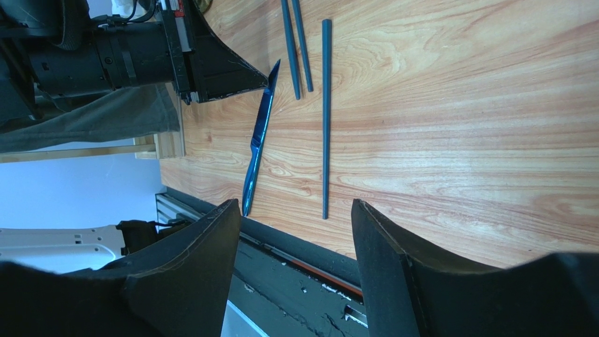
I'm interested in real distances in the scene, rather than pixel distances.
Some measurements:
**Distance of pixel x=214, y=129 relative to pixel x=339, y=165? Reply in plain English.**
The distance separating pixel x=339, y=165 and pixel x=214, y=129 is roughly 0.282 m.

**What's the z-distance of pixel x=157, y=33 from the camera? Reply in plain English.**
From where the picture was taken, pixel x=157, y=33 is about 0.267 m away.

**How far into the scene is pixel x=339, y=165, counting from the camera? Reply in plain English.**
The distance between the lens and pixel x=339, y=165 is 0.284 m.

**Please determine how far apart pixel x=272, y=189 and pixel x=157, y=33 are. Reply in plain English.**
The estimated distance from pixel x=157, y=33 to pixel x=272, y=189 is 0.207 m.

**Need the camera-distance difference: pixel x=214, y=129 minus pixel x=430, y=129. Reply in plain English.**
The depth of pixel x=214, y=129 exceeds that of pixel x=430, y=129 by 0.287 m.

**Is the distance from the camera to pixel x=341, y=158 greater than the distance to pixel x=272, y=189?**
No.

